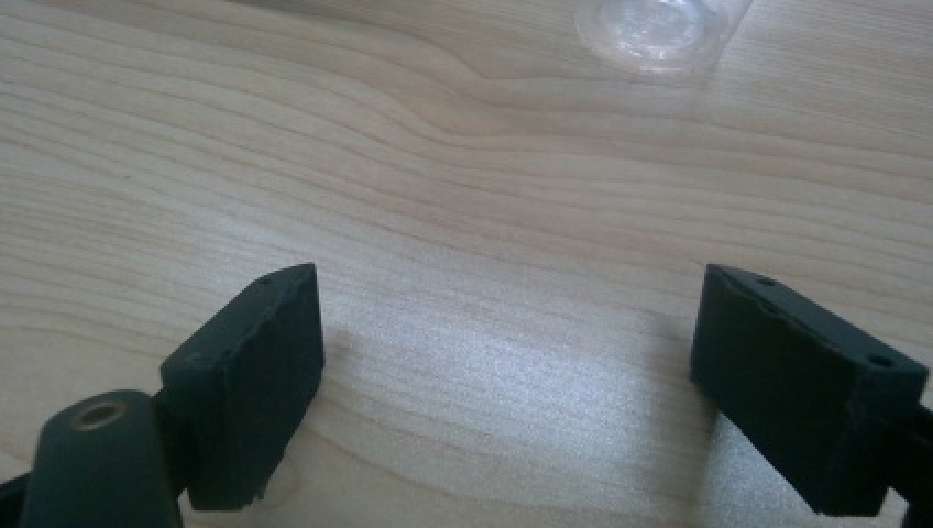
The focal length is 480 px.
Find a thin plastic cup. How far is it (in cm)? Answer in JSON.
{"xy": [656, 38], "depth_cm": 14.9}
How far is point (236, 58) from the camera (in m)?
0.151
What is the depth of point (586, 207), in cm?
12.3
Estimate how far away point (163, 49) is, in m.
0.153
